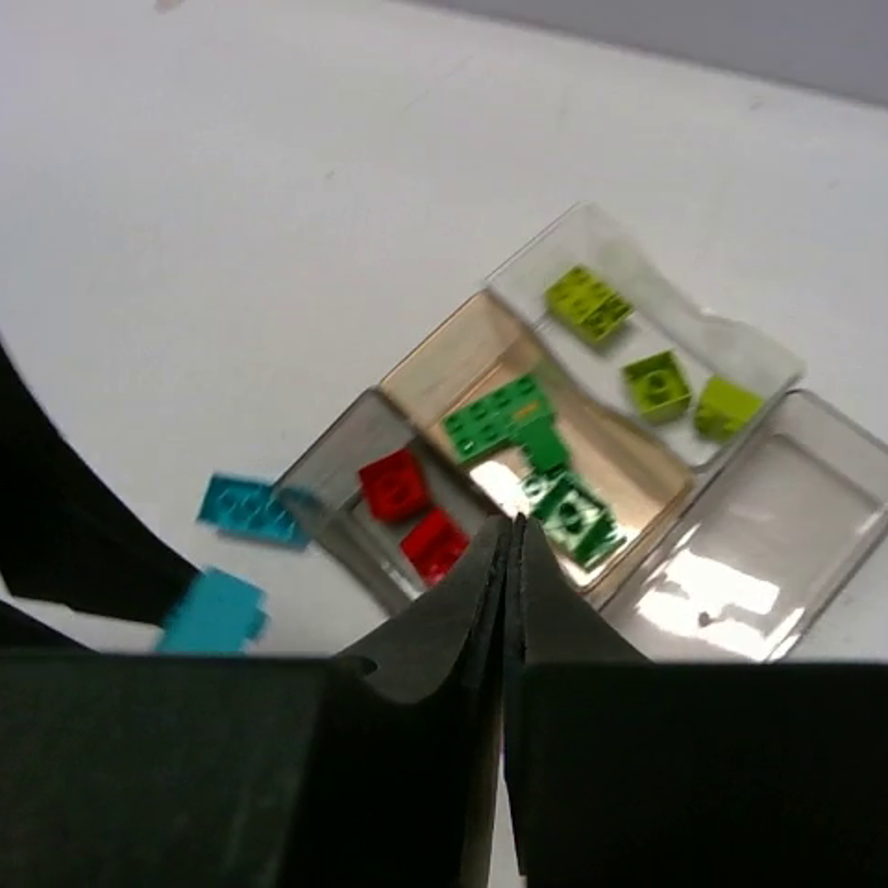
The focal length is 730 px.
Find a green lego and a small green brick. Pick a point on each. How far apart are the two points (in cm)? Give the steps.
Green lego: pixel (661, 393), depth: about 40.8 cm
Small green brick: pixel (583, 300), depth: about 43.4 cm
Difference in the image plane: about 7.1 cm
Depth difference = 43.4 - 40.8 = 2.6 cm
Distance = sqrt(difference in the image plane^2 + depth difference^2) = sqrt(7.1^2 + 2.6^2) = 7.6 cm
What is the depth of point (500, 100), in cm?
52.8
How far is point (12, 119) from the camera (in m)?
0.603
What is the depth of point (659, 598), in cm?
39.7
